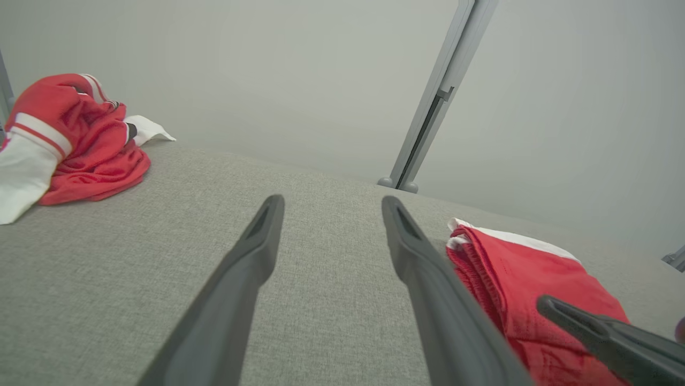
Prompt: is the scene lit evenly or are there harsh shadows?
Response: Evenly lit, soft light

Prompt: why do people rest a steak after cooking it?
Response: So it keeps more juice when cut

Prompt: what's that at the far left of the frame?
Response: It's a crumpled red and white piece of fabric, likely a garment.

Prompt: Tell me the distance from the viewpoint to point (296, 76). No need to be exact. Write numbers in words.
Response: Fifty-nine centimetres.

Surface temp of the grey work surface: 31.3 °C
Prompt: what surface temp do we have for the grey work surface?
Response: The grey work surface is at 31.3 °C.

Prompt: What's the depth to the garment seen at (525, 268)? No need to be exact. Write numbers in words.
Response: Twenty-two centimetres.

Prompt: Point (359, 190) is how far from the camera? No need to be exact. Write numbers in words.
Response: Thirty-seven centimetres.

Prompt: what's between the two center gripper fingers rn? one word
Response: Nothing

